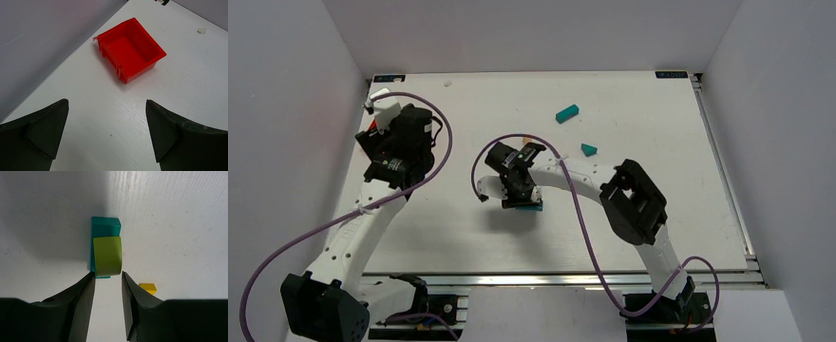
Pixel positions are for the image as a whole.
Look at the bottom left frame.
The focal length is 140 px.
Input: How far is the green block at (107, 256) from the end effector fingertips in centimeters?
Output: Approx. 3.8 centimeters.
